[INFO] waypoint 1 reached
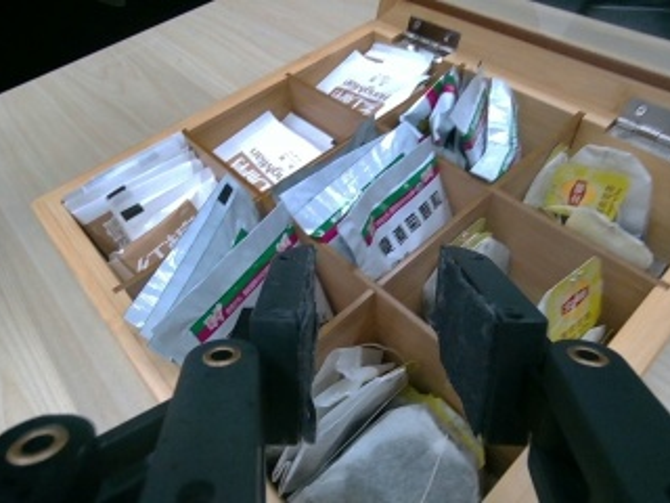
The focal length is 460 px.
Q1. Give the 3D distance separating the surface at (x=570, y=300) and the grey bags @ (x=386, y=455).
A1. Approx. 82 millimeters

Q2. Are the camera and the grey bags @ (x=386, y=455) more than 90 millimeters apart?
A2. Yes

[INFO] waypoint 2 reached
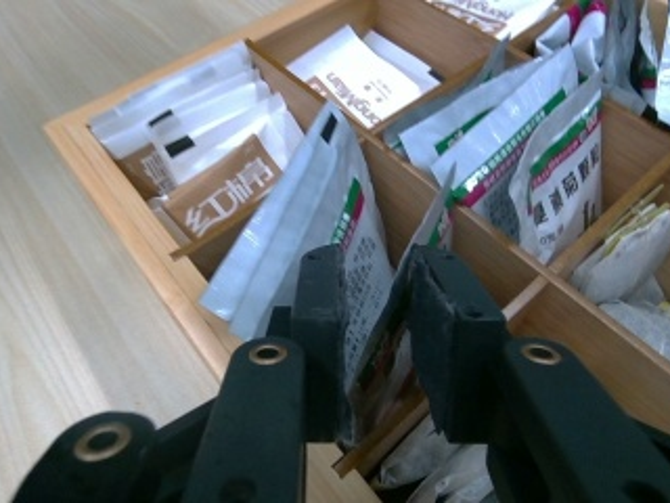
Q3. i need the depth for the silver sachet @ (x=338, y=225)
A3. Approx. 122 millimeters

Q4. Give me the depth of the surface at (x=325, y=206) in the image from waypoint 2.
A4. Approx. 120 millimeters

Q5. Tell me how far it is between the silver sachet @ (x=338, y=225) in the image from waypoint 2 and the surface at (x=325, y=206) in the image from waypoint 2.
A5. Approx. 6 millimeters

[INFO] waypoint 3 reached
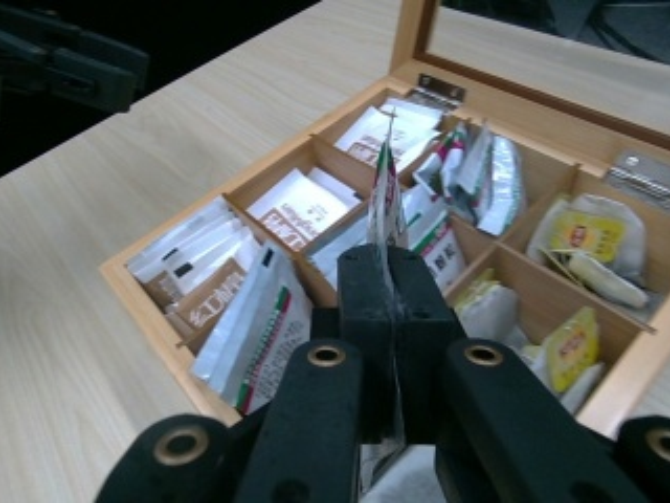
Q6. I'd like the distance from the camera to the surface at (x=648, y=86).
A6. Approx. 388 millimeters

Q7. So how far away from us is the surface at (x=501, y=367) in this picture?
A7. Approx. 68 millimeters

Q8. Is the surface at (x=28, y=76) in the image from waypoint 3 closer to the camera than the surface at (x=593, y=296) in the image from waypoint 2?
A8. No

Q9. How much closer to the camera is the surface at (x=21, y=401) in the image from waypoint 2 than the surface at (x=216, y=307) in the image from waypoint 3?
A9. 70 millimeters

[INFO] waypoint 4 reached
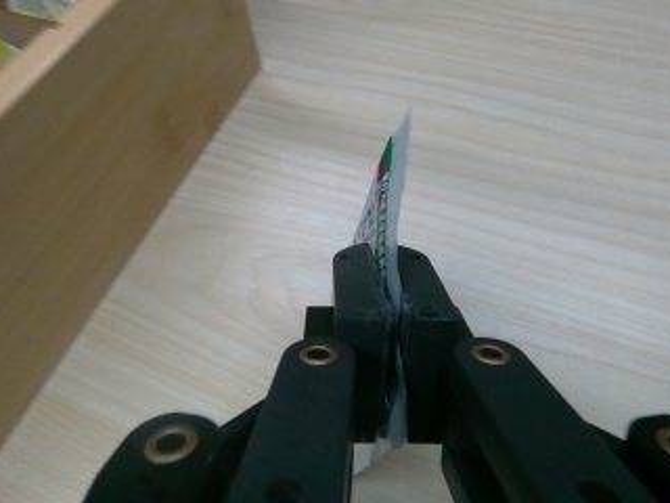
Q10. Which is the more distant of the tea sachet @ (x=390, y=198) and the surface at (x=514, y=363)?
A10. The tea sachet @ (x=390, y=198)

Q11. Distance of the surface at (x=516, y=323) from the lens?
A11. Approx. 153 millimeters

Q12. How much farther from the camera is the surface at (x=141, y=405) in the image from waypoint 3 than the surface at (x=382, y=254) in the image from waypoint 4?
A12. 176 millimeters

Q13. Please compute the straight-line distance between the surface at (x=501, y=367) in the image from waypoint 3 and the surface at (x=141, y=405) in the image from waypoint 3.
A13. Approx. 259 millimeters

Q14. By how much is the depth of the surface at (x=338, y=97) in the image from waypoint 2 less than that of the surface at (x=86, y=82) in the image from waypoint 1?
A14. 236 millimeters

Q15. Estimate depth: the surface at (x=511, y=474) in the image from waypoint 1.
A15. Approx. 120 millimeters

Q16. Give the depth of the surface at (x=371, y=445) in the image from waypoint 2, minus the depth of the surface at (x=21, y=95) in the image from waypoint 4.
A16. -26 millimeters

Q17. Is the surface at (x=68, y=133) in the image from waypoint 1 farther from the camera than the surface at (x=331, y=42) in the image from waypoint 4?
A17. Yes

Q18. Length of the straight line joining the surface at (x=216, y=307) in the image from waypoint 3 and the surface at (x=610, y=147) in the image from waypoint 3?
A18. Approx. 225 millimeters

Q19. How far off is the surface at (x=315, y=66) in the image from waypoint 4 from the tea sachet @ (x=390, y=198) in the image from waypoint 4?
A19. Approx. 155 millimeters

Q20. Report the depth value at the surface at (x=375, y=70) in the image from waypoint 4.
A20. Approx. 221 millimeters

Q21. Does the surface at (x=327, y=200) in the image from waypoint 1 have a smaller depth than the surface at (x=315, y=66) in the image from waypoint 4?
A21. Yes

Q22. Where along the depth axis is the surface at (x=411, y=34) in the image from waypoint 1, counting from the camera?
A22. Approx. 278 millimeters

